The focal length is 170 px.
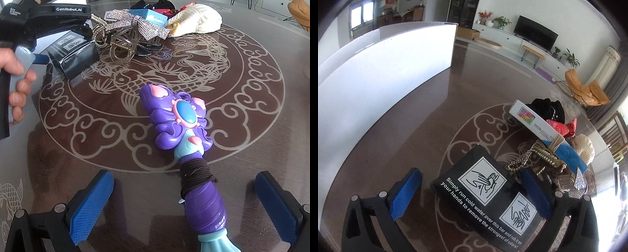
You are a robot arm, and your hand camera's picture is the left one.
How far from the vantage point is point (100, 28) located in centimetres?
21.7

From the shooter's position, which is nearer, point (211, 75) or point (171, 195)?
point (171, 195)

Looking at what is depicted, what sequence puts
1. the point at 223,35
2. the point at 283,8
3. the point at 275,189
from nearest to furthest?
the point at 275,189
the point at 223,35
the point at 283,8

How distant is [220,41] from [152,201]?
23.7cm

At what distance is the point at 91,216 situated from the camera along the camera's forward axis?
0.258 feet

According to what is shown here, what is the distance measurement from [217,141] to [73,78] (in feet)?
0.657

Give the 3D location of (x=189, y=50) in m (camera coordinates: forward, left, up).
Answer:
(0.212, -0.045, 0.105)

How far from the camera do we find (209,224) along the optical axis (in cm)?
7.2

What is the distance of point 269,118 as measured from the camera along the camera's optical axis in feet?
0.432

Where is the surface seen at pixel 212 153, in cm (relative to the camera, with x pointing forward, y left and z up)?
(12.3, -4.4, -2.1)

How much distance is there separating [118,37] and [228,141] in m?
0.171

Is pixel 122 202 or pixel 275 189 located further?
pixel 122 202

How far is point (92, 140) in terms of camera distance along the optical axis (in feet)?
0.476

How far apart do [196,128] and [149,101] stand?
0.117 feet

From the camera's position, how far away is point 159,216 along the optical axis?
0.335 feet

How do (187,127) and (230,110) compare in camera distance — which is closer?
(187,127)

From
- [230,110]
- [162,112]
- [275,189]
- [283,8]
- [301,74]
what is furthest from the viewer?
[283,8]

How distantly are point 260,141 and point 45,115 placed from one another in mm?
233

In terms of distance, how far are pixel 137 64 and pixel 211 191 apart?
17.6 cm

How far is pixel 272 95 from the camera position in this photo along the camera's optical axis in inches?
5.83

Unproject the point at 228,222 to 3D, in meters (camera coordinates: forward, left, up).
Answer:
(0.091, -0.047, -0.065)

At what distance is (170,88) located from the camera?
6.66 inches

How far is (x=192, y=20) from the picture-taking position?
0.213 metres
